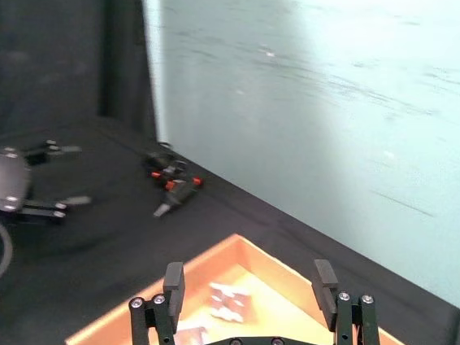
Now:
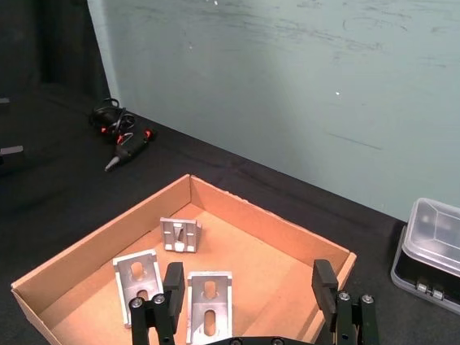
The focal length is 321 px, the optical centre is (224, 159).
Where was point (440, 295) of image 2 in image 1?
out of view
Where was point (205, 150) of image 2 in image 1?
[251, 204]
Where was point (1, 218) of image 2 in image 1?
[57, 258]
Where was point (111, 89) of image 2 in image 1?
[159, 124]
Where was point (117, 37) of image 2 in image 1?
[170, 75]
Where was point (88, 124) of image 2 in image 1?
[140, 165]
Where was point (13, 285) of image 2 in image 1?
[67, 341]
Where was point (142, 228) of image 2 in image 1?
[190, 288]
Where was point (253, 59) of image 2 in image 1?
[303, 111]
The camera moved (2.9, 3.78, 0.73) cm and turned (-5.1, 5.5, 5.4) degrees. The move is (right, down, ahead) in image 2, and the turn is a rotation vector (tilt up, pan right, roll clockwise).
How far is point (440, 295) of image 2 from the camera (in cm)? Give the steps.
Match in image 1: out of view, so can't triangulate
Depth by eye ≈ 27.5 cm
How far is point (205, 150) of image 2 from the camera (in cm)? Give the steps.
Match in image 1: (251, 204)
Lens distortion: small
With the camera's turn undone = (251, 204) rotated by (5.1, -5.5, -5.4) degrees = (223, 174)
Parallax in y = 174 − 150 = 24 px
Pixels from centre = 174 − 159 = 15 px
Depth = (focal length × move down − pixels from centre × move ahead) / parallax = (321 × 3.78 − 15 × 0.73) / 24 = (1213.38 − 10.95) / 24 = 1202.43 / 24 = 50.1 cm
